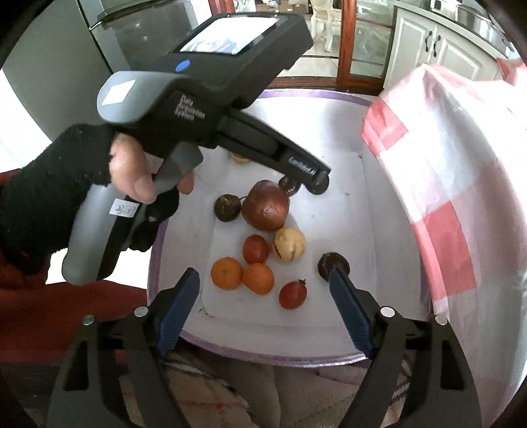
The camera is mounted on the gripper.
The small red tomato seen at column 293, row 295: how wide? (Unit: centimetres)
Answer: about 3.4 cm
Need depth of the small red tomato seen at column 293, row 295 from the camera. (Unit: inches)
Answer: about 8.7 in
